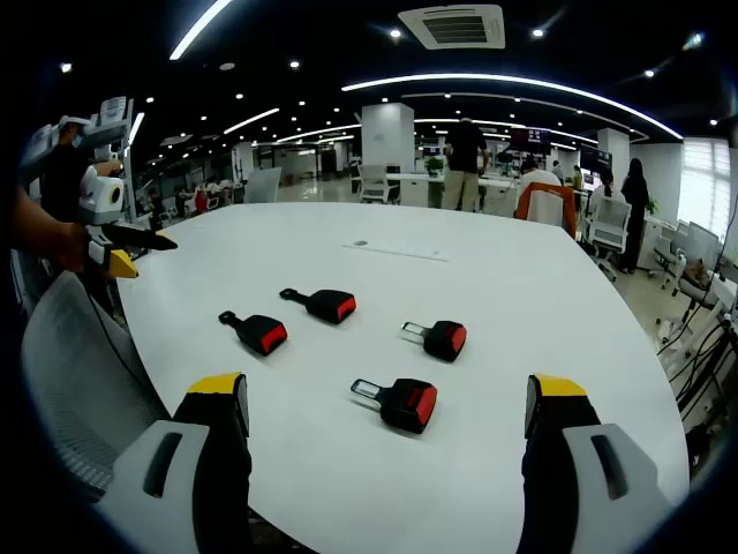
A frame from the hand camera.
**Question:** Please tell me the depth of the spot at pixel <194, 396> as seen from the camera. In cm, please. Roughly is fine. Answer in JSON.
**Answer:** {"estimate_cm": 7}

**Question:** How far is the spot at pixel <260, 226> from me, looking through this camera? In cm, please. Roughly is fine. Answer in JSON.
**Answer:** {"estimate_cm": 98}

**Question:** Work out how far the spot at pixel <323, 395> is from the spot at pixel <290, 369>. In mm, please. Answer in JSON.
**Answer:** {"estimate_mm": 62}

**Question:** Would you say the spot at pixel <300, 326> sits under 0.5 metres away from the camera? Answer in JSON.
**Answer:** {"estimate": true}

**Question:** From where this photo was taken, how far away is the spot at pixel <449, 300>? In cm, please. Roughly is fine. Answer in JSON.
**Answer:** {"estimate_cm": 42}

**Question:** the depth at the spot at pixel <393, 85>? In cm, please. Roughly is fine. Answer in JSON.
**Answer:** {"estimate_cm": 402}

